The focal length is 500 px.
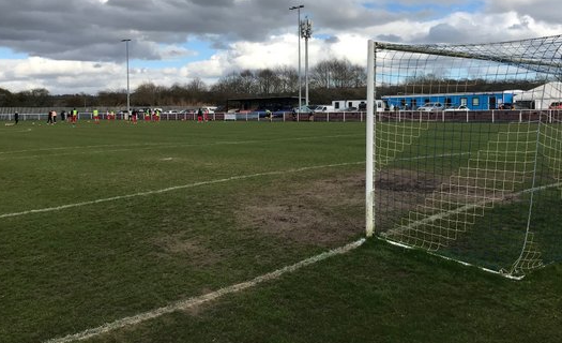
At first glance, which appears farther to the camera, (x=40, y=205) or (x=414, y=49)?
(x=40, y=205)

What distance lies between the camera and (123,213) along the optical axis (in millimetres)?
7624

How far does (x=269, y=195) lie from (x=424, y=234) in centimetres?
333

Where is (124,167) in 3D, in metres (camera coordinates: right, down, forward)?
(-4.17, -0.10, 13.44)

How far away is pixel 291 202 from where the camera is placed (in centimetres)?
823

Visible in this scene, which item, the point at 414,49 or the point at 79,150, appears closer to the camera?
the point at 414,49

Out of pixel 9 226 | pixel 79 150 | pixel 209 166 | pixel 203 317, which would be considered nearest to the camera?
pixel 203 317

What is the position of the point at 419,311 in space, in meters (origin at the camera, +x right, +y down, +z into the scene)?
(1.11, 1.12, 3.97)

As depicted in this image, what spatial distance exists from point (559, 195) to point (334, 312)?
6291 millimetres

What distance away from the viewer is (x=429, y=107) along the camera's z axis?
894 cm

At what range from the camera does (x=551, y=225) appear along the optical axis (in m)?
6.47

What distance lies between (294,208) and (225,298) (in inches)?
139

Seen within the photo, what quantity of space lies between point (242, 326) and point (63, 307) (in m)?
1.58

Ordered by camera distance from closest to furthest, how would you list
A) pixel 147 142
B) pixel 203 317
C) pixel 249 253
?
pixel 203 317
pixel 249 253
pixel 147 142

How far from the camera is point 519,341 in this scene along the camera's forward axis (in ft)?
11.4

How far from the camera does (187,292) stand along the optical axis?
4.49 metres

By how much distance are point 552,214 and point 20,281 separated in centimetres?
679

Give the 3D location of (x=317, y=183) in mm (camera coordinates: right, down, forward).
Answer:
(733, 248, 10024)

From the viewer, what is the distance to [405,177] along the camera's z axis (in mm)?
10611

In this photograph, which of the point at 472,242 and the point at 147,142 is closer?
the point at 472,242

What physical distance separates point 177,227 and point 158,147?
13.7m

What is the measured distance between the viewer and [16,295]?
14.7ft

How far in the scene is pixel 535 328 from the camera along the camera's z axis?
12.0 ft
